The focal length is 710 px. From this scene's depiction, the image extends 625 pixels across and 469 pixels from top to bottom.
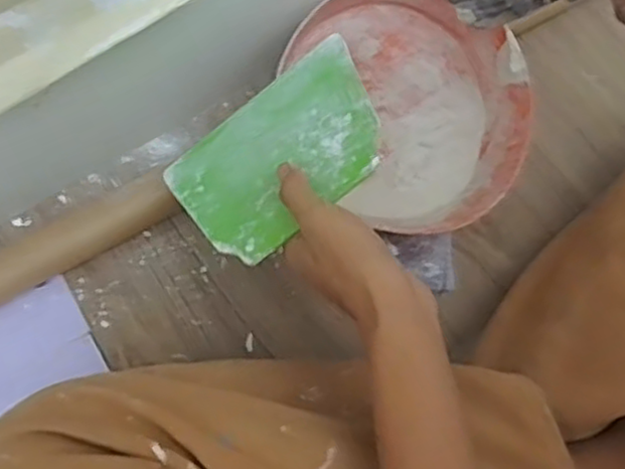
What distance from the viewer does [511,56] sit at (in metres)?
0.58

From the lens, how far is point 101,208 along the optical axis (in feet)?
1.99

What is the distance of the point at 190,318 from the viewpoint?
23.12 inches

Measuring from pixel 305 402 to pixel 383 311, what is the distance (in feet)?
0.32

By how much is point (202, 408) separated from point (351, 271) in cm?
11.4

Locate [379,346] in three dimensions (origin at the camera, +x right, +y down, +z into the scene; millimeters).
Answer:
(37, 61, 406)

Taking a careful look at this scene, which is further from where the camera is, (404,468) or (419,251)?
(419,251)

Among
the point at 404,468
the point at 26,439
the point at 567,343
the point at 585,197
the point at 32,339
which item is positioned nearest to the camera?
the point at 26,439

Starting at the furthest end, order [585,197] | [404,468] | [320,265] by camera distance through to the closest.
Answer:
[585,197] > [320,265] > [404,468]

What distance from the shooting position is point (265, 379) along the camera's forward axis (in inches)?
18.61

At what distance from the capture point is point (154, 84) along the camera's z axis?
0.64 metres

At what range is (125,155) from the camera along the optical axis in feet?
2.06

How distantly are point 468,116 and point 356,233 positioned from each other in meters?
0.27

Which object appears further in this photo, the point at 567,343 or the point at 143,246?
the point at 143,246

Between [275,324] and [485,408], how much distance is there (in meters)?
0.18

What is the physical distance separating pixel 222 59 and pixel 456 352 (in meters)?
0.33

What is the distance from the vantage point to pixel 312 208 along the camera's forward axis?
1.432 ft

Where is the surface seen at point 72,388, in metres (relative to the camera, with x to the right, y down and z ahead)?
(-0.130, 0.082, 0.386)

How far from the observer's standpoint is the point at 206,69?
25.44 inches

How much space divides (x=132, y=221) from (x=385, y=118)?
0.24 m

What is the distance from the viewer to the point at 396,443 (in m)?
0.39

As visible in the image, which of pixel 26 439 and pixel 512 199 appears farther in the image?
pixel 512 199

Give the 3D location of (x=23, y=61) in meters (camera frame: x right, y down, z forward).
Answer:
(-0.174, -0.104, 0.409)
